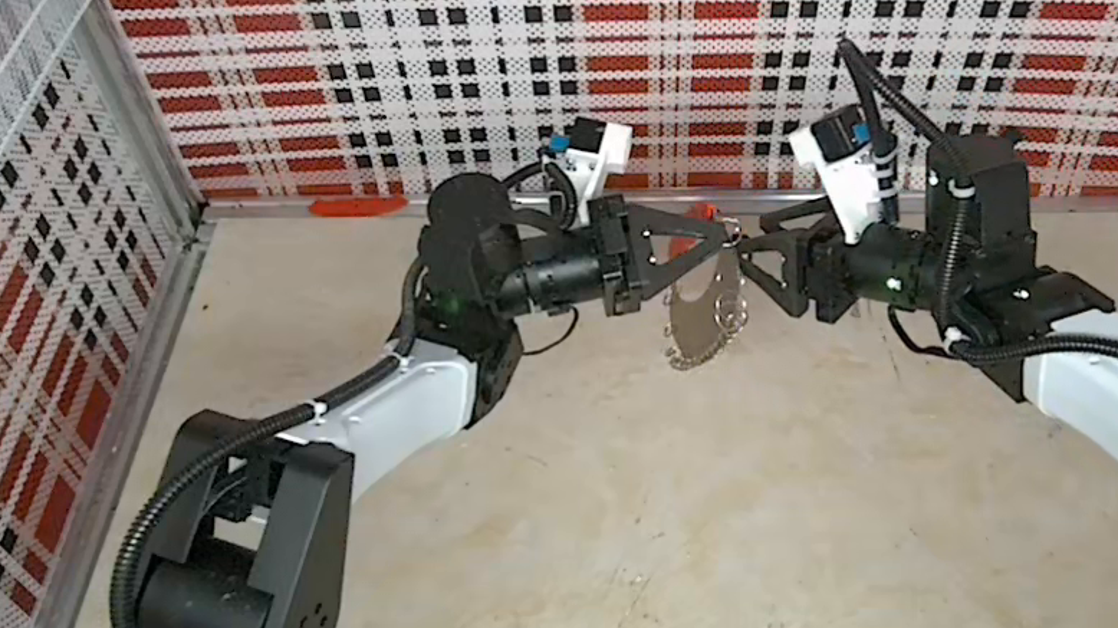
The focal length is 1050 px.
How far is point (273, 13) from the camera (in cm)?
109.4
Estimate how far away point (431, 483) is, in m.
1.007
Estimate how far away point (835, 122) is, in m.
0.739
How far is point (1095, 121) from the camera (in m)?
1.210
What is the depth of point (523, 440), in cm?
104.6
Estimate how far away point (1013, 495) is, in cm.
99.8
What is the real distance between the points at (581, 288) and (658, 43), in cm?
45.5
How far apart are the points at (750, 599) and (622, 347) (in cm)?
29.8
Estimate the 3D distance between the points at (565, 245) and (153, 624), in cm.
37.6
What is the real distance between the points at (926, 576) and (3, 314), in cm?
86.7
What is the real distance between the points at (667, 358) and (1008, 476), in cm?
35.5
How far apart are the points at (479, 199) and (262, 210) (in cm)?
67.1
